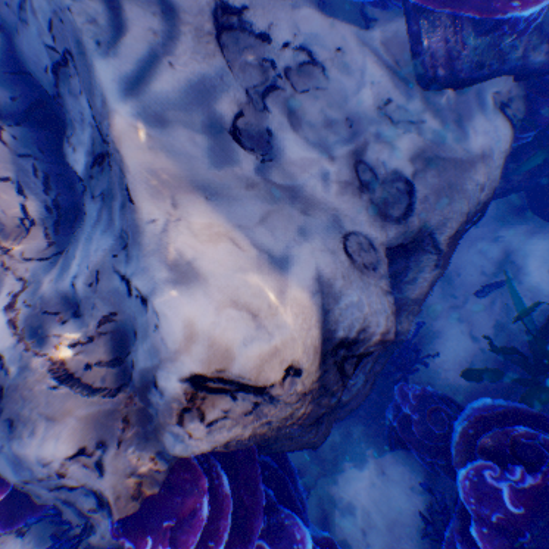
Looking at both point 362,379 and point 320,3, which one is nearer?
point 362,379

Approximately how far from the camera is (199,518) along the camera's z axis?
3503mm

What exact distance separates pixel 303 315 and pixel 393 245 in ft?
4.33

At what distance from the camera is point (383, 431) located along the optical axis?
512cm

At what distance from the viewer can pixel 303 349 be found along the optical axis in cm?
319

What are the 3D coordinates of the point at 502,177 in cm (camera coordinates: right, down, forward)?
(255, -110, 522)

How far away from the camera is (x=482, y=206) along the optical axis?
464 centimetres

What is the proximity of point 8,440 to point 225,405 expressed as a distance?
1.55 metres

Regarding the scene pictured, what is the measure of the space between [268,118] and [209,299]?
5.59 feet

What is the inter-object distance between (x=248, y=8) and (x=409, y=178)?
79.4 inches

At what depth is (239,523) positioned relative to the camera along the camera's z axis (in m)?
3.78

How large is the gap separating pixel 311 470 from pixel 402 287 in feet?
6.96

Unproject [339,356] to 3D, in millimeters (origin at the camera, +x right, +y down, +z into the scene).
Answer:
(473, 587, 3535)

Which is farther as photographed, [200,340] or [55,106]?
[55,106]

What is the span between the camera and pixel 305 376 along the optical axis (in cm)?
323

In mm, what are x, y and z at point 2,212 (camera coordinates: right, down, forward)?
(-2438, -567, 4145)

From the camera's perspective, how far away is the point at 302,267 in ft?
11.0

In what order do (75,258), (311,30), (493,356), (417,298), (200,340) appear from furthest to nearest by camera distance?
1. (493,356)
2. (417,298)
3. (311,30)
4. (75,258)
5. (200,340)

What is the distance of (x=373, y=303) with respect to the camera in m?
3.53

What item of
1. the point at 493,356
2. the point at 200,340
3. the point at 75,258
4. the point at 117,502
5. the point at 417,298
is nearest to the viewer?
the point at 200,340

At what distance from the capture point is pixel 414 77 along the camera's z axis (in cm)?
465

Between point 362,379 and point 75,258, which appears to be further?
point 362,379

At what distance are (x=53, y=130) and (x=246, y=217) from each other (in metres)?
2.67
